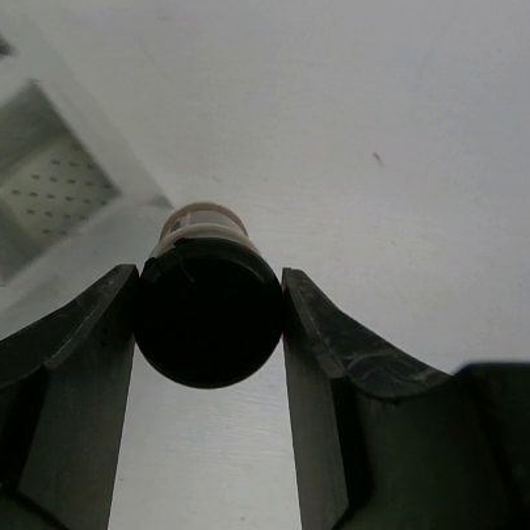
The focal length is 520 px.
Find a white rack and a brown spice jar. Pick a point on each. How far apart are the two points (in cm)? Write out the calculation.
White rack: at (16, 183), depth: about 36.3 cm
Brown spice jar: at (209, 310), depth: about 13.4 cm
Gap across the image: about 15.4 cm
Depth gap = 36.3 - 13.4 = 22.9 cm
Total distance = sqrt(gap across the image^2 + depth gap^2) = sqrt(15.4^2 + 22.9^2) = 27.6 cm
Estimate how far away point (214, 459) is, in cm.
38.8
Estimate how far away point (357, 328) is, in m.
0.096
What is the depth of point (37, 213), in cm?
36.6
